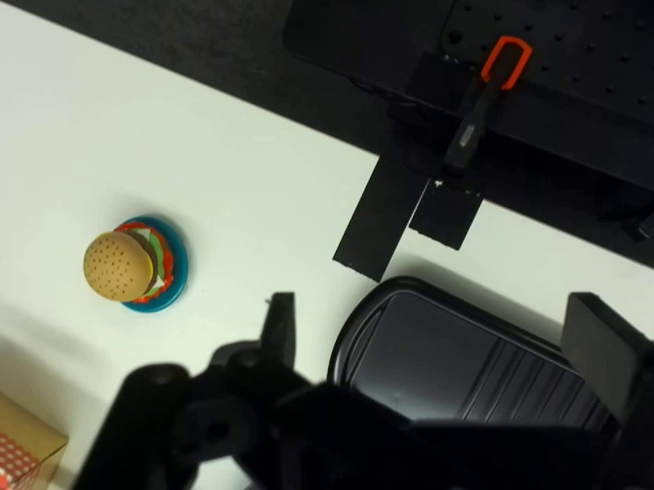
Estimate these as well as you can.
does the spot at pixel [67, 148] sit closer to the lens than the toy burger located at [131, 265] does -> No
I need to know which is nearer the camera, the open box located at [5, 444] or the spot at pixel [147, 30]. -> Should be the open box located at [5, 444].
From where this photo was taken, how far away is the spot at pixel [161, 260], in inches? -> Around 19.8 in.
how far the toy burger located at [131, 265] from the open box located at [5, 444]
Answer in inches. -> That's roughly 8.9 in.
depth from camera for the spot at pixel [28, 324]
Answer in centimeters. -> It's roughly 58.3 cm from the lens.
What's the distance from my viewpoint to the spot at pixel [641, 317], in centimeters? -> Looks like 42.2 cm.
